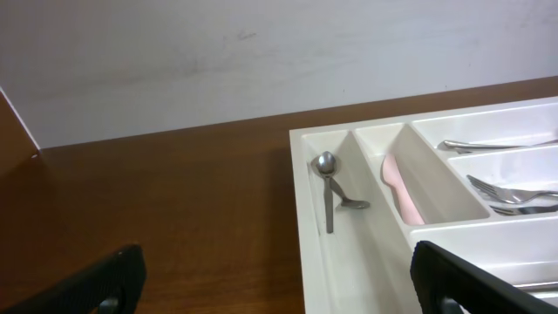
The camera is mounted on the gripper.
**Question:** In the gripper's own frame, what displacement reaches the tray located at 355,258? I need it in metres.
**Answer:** Right: 0.078 metres; down: 0.150 metres; forward: 0.145 metres

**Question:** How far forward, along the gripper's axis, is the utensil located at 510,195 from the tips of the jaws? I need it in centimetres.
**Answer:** 20.7 centimetres

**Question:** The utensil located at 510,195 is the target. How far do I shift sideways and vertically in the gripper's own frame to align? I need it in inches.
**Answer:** Right: 10.7 inches; down: 4.5 inches

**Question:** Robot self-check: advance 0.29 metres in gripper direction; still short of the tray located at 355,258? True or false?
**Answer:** False

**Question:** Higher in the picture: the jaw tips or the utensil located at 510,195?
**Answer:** The utensil located at 510,195

